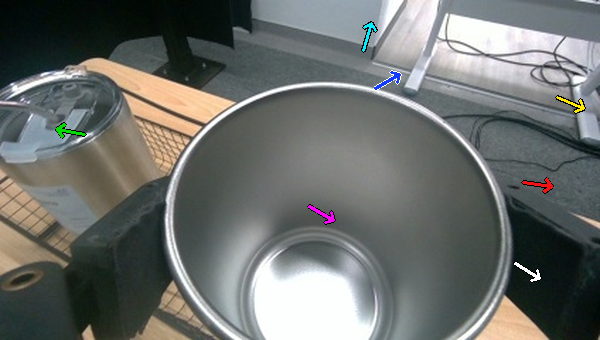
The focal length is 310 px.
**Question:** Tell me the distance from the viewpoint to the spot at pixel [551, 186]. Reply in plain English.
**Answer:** Looking through the camera, the spot at pixel [551, 186] is about 116.9 cm away.

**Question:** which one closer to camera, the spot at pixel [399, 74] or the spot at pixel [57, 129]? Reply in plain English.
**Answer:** Of the spot at pixel [399, 74] and the spot at pixel [57, 129], the one in front from the camera's view is the spot at pixel [57, 129].

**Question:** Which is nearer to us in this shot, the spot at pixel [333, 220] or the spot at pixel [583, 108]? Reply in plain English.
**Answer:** In the depth comparison of the spot at pixel [333, 220] and the spot at pixel [583, 108], the closer one is the spot at pixel [333, 220].

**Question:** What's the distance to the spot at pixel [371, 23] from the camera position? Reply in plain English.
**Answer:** Seen from the camera, the spot at pixel [371, 23] lies at a depth of 160.9 cm.

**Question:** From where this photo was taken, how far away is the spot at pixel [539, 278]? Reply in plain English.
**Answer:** The spot at pixel [539, 278] appears at a camera distance of 6.9 cm.

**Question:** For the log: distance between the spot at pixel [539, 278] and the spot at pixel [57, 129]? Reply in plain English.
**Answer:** The distance separating the spot at pixel [539, 278] and the spot at pixel [57, 129] is roughly 25.0 cm.

